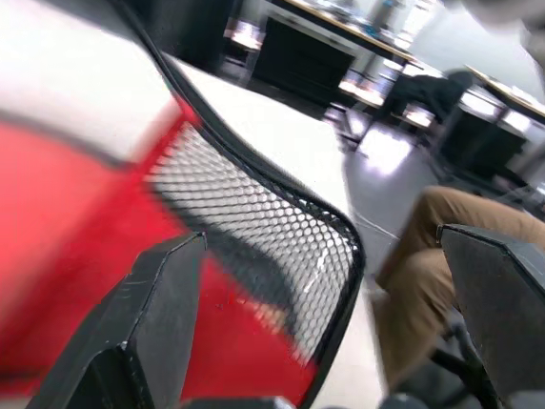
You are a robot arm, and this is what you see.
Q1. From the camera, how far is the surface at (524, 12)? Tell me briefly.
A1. 6.1 in, roughly.

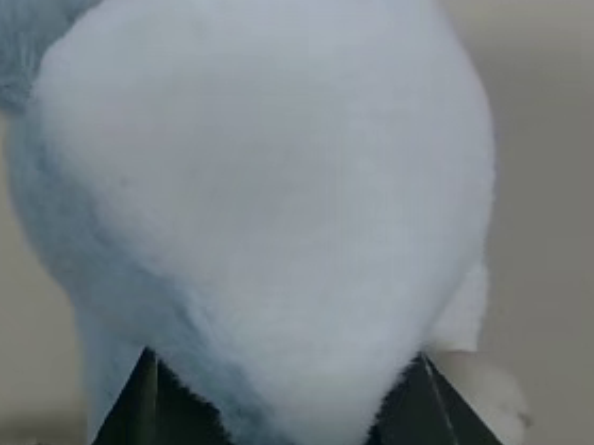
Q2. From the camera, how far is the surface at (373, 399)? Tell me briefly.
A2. 2.7 in, roughly.

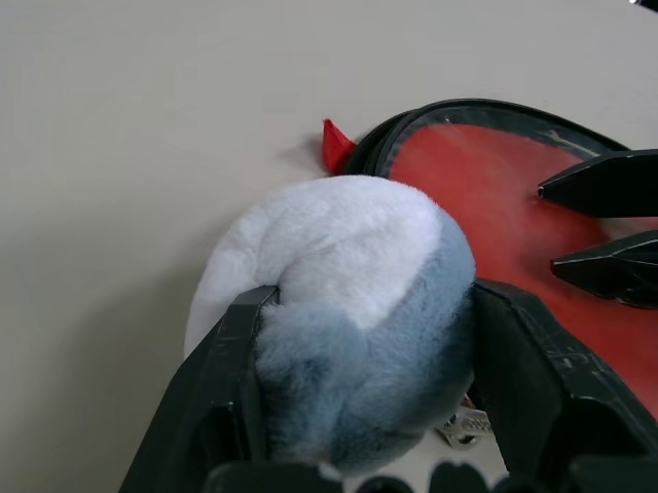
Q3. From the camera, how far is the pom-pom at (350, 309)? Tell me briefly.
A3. 3.0 in, roughly.

